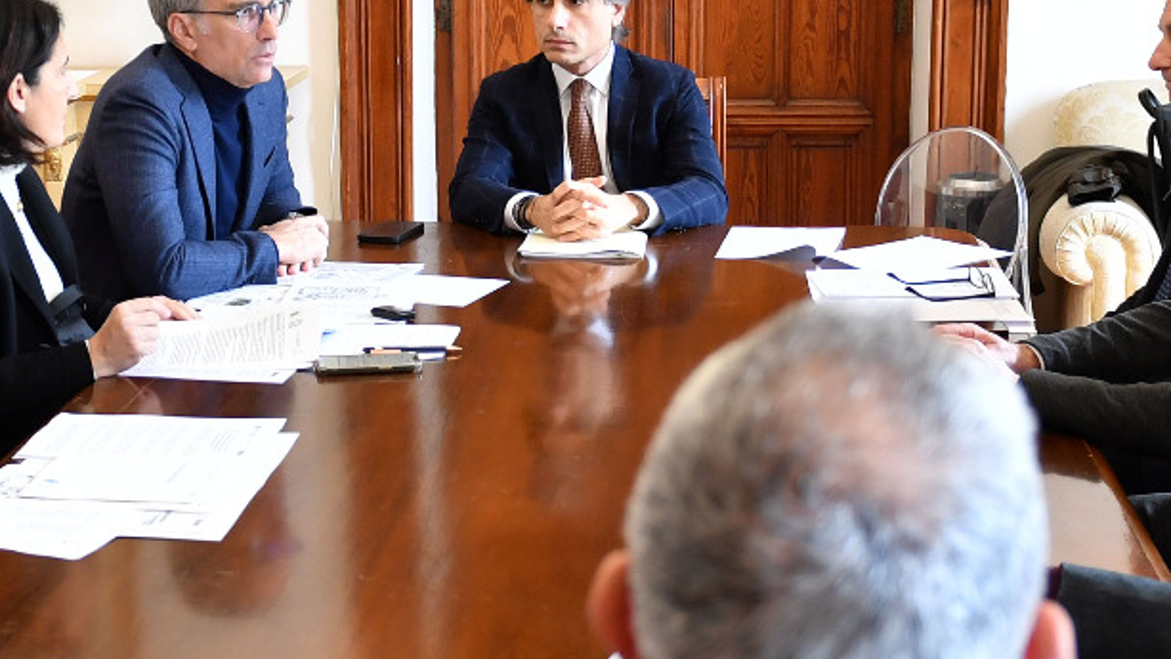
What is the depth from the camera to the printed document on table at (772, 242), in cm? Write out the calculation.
Edge pixels: (722, 241), (843, 241)
Real span across the line of sight ≈ 21.9 cm
Apparent span = 843 - 722 = 121 px
Focal length ≈ 2170 px
Distance from the camera = focal length * real span / apparent span = 2170 * 21.9 / 121 = 392.8 cm
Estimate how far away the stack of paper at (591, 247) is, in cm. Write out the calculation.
Edge pixels: (517, 246), (648, 246)
Real span across the line of sight ≈ 23.4 cm
Apparent span = 648 - 517 = 131 px
Distance from the camera = focal length * real span / apparent span = 2170 * 23.4 / 131 = 387.6 cm
